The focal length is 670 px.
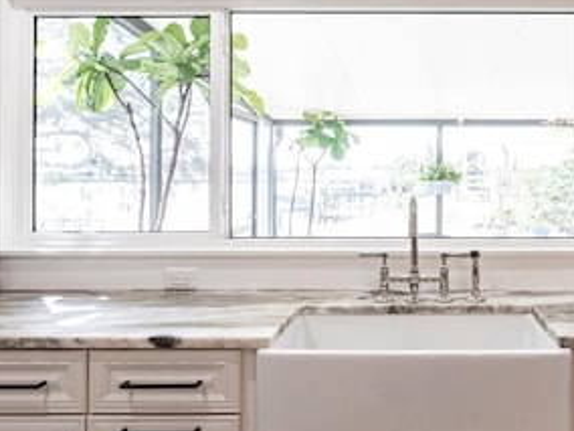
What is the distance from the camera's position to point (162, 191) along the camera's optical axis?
265 centimetres

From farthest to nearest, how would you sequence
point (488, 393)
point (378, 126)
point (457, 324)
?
point (378, 126)
point (457, 324)
point (488, 393)

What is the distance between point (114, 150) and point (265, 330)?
3.86ft

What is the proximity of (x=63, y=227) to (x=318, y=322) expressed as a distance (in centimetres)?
111

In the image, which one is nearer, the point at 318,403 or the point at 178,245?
the point at 318,403

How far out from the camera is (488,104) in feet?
8.06

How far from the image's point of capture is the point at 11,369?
6.28ft

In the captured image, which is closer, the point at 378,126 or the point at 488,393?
the point at 488,393

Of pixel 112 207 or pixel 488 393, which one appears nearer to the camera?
pixel 488 393

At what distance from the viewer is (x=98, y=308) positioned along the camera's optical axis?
2258mm

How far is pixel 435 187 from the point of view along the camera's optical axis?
251 cm

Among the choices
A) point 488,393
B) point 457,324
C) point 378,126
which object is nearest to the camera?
point 488,393

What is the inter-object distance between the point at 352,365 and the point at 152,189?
49.8 inches

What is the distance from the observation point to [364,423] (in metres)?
1.69

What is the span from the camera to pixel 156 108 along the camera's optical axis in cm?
266

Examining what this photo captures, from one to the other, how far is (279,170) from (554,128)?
107 centimetres

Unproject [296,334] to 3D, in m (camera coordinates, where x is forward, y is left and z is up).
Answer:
(2.09, -0.04, -0.36)

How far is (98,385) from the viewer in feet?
6.14

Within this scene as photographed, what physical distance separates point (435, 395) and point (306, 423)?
0.34 m

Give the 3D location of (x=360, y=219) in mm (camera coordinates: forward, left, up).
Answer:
(2557, -289, -15)

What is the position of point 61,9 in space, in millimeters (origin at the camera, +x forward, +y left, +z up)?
(2662, 811, 768)

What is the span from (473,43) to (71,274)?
1717 millimetres

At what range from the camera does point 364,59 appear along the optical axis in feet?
8.42
